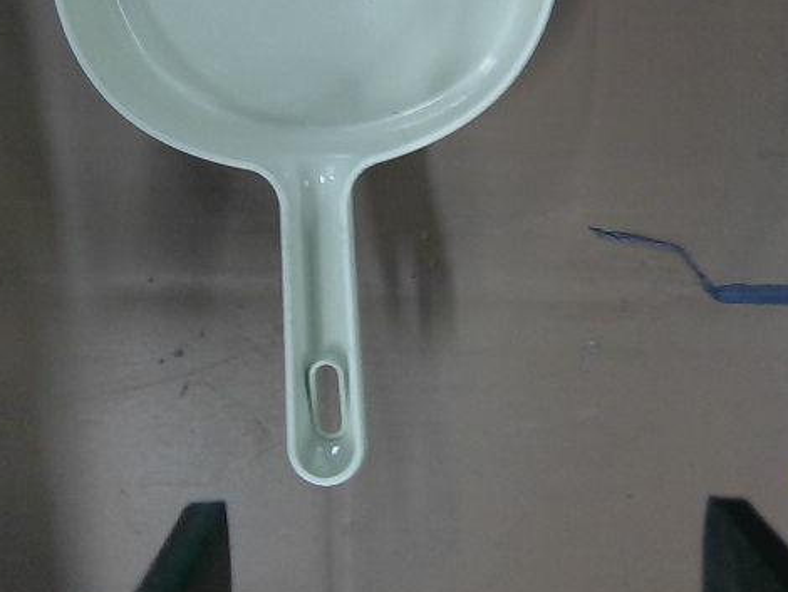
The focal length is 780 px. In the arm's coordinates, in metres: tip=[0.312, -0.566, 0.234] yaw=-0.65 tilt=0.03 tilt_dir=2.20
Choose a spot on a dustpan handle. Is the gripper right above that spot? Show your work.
Dustpan handle: at (322, 354)
Where the gripper would land: (446, 303)
Error right in the picture ≈ -0.052 m
Error up in the picture ≈ -0.006 m
Picture right, in the arm's axes = (cos(yaw), sin(yaw)) = (cos(-0.65), sin(-0.65)) = (0.796, -0.605)
Picture up, in the arm's axes = (-sin(yaw), cos(yaw)) = (0.605, 0.796)
Move = error right * picture right + error up * picture up = -0.052 * (0.796, -0.605) + (-0.006) * (0.605, 0.796) = (-0.045, 0.027) m
Target = tip + move = (0.312, -0.566) + (-0.045, 0.027) = (0.267, -0.539) m
Length of the move = sqrt((-0.045)^2 + 0.027^2) = 0.052 m
Lined up (within 0.02 m)? 0.052 >= 0.02, so no
